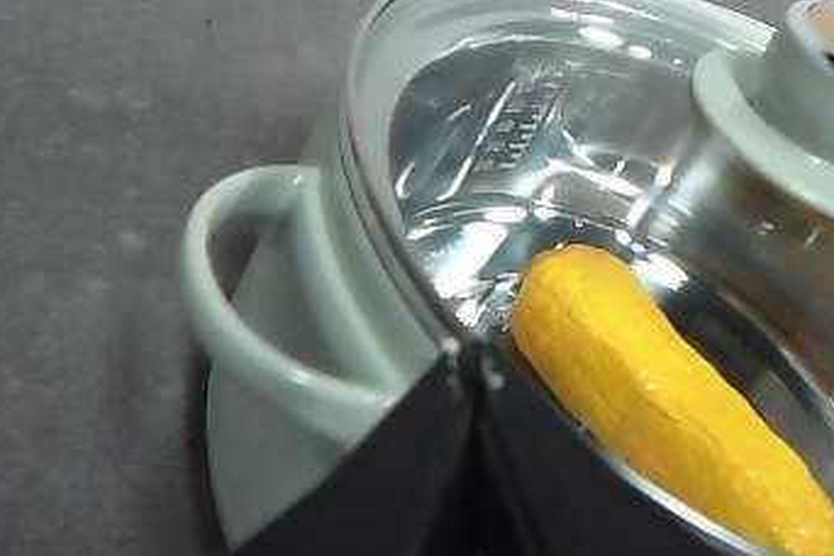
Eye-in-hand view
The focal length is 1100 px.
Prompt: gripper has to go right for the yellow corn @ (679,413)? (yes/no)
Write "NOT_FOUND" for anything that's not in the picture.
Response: yes

